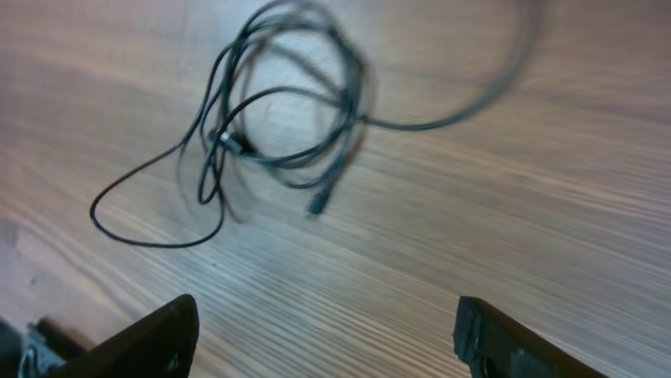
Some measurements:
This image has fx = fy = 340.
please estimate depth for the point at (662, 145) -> The camera is 17.6 centimeters from the point at (662, 145).
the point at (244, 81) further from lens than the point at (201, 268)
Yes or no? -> no
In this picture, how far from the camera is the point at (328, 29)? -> Somewhere near 24.2 centimeters.
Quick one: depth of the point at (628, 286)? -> About 19.0 centimeters from the camera.
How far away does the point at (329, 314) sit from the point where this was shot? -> Estimated at 27.6 centimeters.
